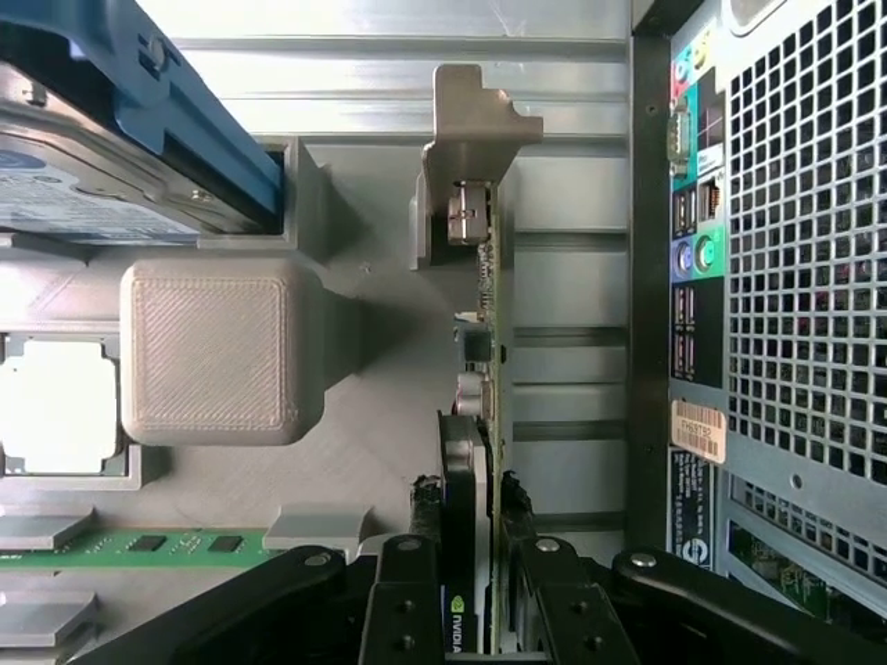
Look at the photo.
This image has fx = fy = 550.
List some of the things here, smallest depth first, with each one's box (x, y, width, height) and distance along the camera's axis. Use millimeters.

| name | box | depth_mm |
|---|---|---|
| gray plastic block | [121, 254, 205, 192] | 81 |
| hard drive | [0, 0, 283, 245] | 93 |
| gray plastic block | [0, 233, 90, 32] | 196 |
| green RAM stick | [0, 529, 274, 43] | 203 |
| gray plastic block | [0, 506, 93, 45] | 203 |
| gray plastic block | [0, 592, 97, 56] | 206 |
| gray plastic block | [263, 504, 107, 58] | 207 |

